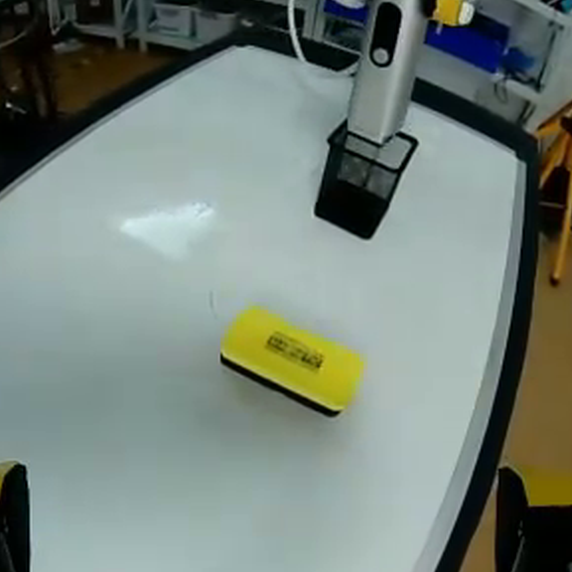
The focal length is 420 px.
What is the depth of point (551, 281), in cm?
153.3
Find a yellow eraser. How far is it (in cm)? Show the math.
Location: (267, 350)
Edge pixels: (228, 331), (356, 390)
Apparent size = √((356 - 228)² + (390 - 331)²) = 141 px
True size ≈ 11.0 cm
Distance = focal length × true size / apparent size = 420 × 11.0 / 141 = 32.8 cm
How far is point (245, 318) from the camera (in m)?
0.34
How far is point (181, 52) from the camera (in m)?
2.38
